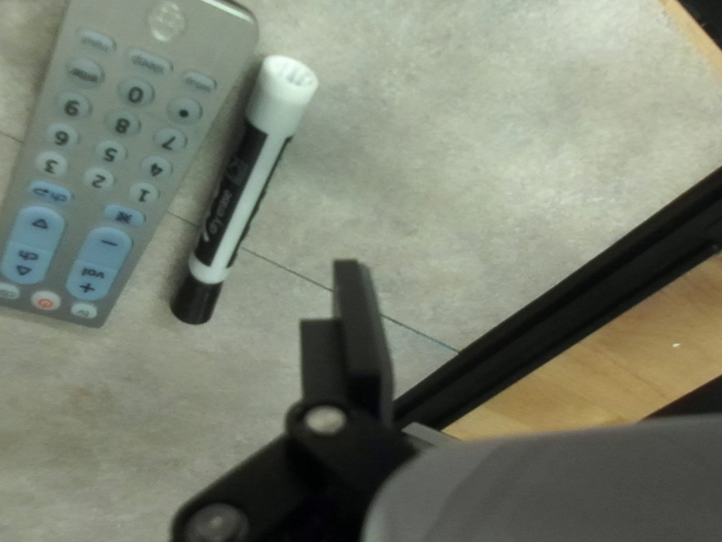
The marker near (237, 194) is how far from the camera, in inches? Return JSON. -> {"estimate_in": 10}
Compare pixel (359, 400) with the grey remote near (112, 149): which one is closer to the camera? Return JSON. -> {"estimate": "pixel (359, 400)"}
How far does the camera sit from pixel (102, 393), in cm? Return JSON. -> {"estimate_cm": 34}
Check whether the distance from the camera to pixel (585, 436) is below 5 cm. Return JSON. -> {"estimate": false}
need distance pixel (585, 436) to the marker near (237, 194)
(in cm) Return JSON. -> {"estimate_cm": 18}
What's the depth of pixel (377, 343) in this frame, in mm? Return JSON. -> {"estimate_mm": 119}
